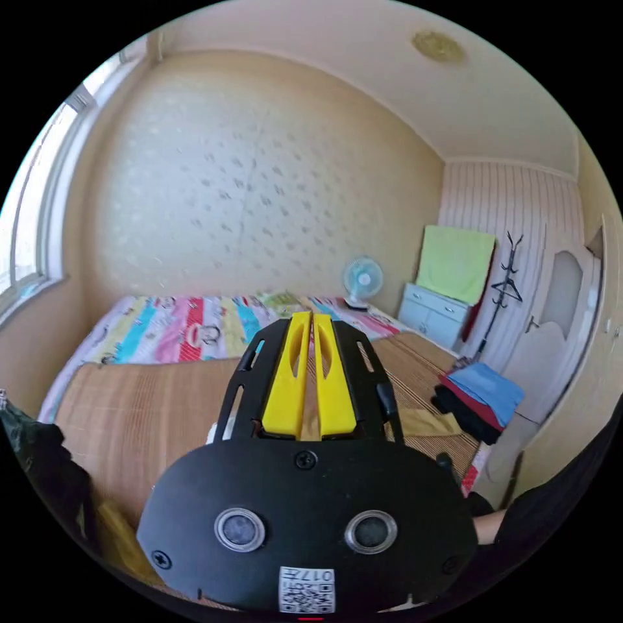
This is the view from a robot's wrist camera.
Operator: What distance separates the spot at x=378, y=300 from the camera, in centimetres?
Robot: 209.3 centimetres or so.
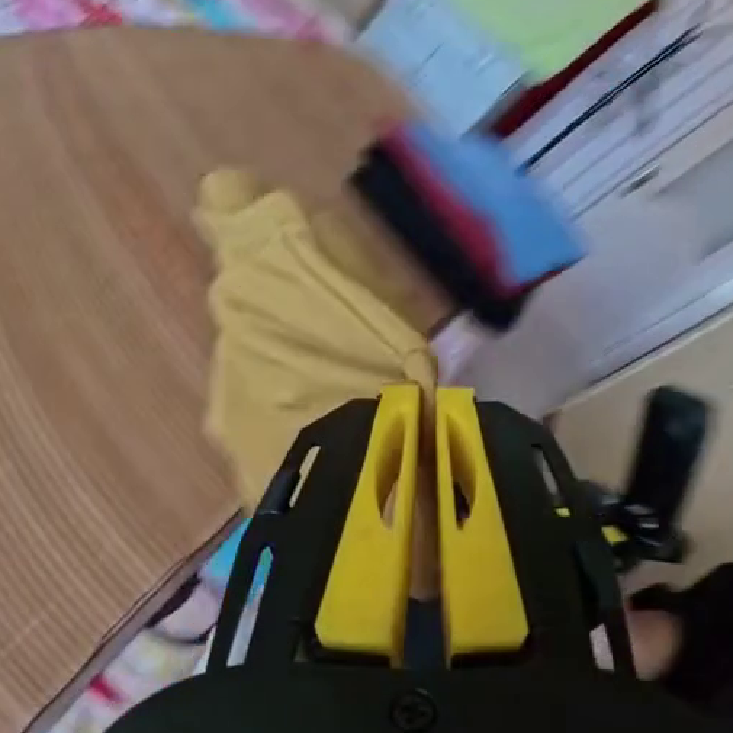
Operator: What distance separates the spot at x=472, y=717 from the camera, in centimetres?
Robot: 4.1 centimetres or so.
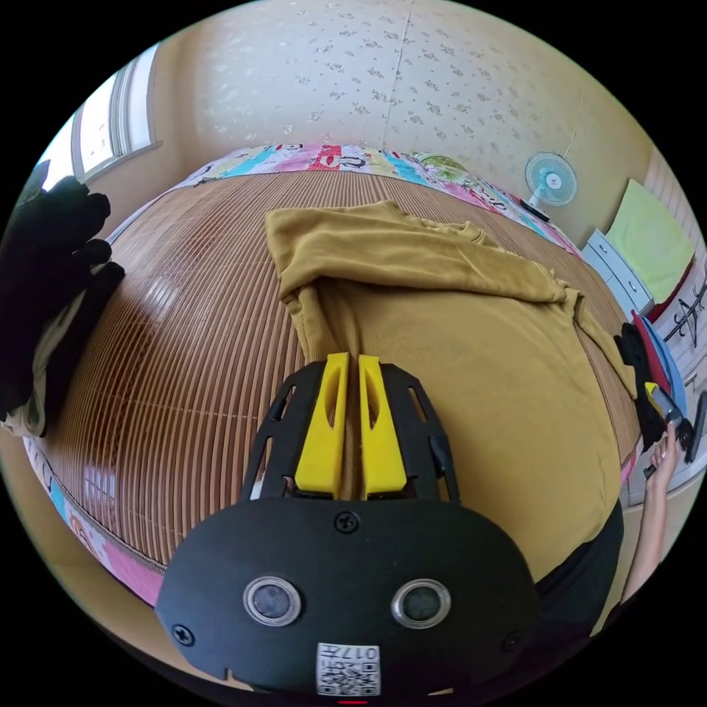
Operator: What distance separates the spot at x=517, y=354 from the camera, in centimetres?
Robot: 20.1 centimetres or so.
